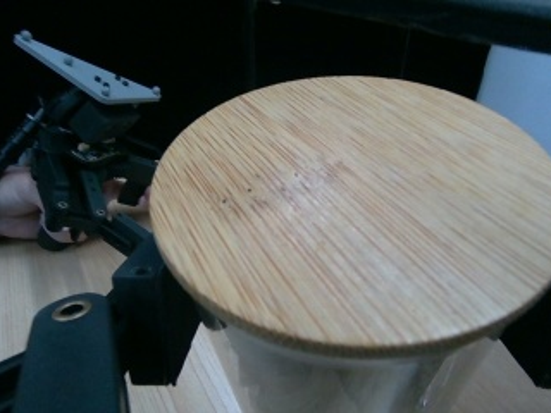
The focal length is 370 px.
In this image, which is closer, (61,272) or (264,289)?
(264,289)

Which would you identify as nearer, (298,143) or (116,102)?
(298,143)

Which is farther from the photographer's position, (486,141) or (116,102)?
(116,102)

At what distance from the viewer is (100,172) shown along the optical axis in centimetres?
28.9

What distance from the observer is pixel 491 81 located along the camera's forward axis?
1.65 metres

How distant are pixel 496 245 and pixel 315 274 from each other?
3.0 cm

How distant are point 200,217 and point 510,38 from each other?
15.0cm

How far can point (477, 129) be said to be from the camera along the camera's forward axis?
0.08m

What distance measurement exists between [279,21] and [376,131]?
1.17 meters

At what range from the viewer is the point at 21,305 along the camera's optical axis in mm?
290

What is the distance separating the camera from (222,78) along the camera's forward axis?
3.468ft

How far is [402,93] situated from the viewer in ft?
0.32

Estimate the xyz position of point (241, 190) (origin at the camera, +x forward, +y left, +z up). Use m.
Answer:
(0.072, 0.006, 0.003)

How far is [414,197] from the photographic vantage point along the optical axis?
0.221 feet

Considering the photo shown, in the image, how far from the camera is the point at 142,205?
38.7cm

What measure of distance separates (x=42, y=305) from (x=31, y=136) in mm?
132

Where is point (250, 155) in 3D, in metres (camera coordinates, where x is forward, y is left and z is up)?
(0.081, 0.005, 0.011)
